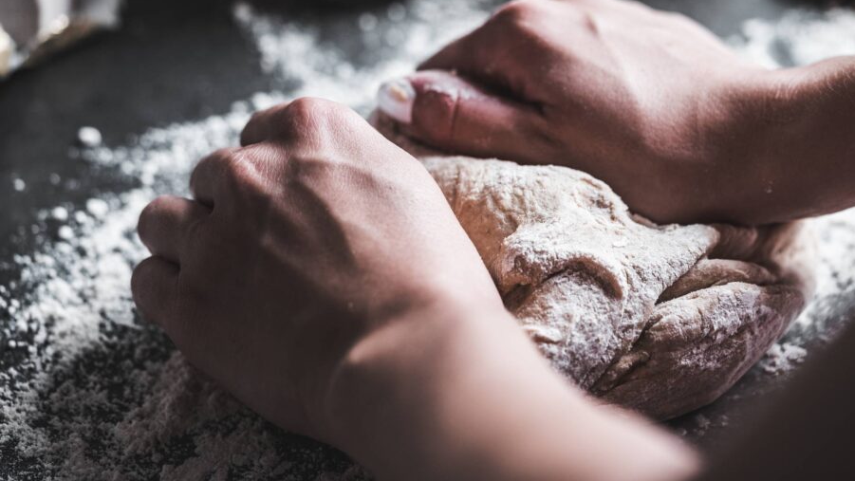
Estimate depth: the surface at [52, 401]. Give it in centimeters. 50.4cm.
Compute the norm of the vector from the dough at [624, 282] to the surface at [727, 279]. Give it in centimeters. 4.3cm.
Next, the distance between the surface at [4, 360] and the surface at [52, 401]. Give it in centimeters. 2.9cm.
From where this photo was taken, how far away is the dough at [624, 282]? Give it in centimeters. 47.1cm.
